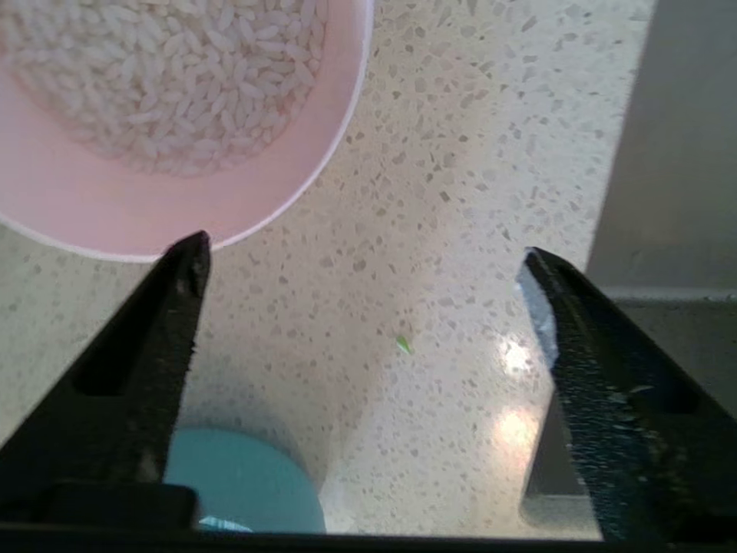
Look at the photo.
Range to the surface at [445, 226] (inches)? Looks like 7.7 inches.
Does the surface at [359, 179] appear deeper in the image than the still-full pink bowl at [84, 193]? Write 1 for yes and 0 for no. 1
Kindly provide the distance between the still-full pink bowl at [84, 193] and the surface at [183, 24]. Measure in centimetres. That's roughly 6.3 centimetres.
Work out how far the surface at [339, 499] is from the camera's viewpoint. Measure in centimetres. Approximately 24.8 centimetres.
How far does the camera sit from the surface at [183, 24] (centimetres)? 15.3 centimetres, roughly.
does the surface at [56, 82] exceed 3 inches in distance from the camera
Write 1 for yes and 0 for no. 1
